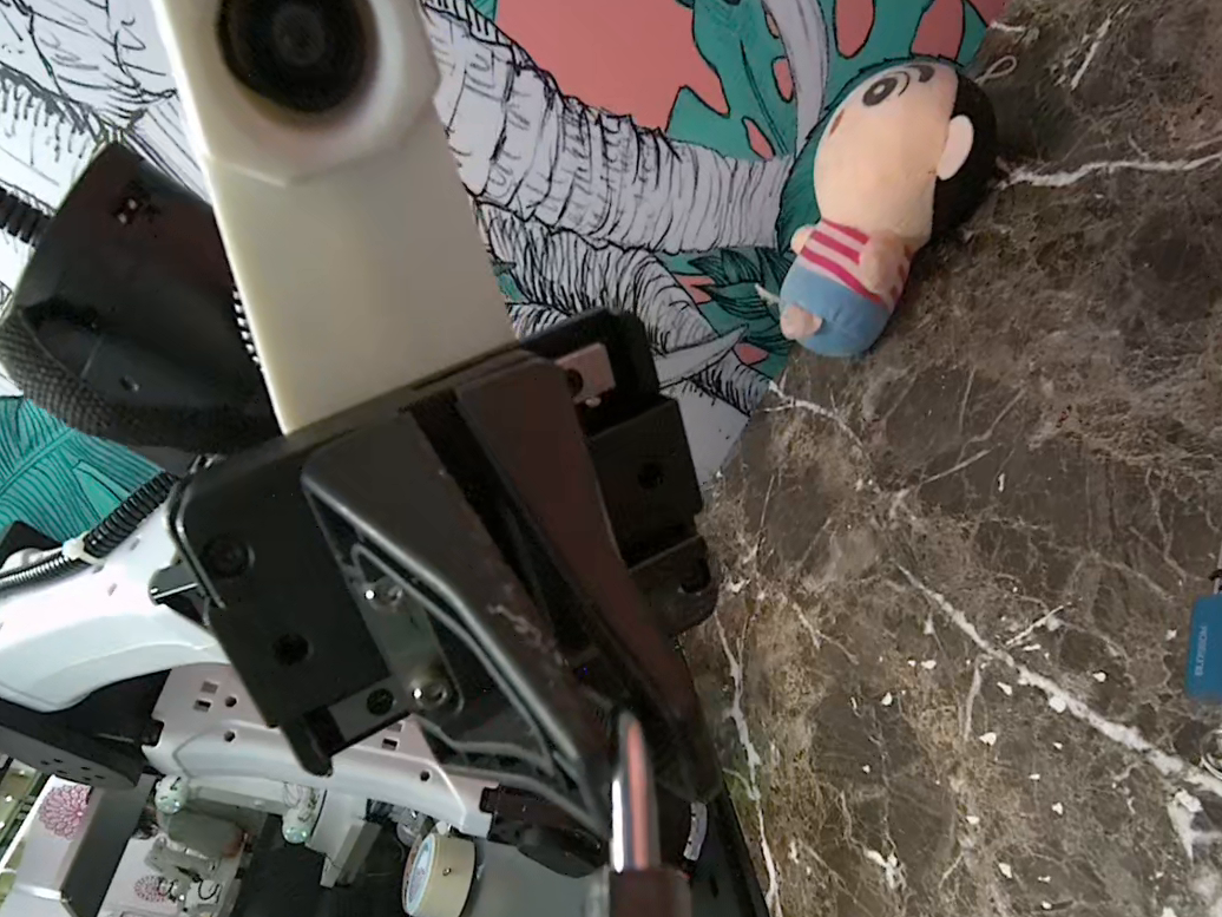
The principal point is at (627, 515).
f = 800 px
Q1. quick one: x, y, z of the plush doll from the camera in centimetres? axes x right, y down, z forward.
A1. (16.9, -22.7, 47.5)

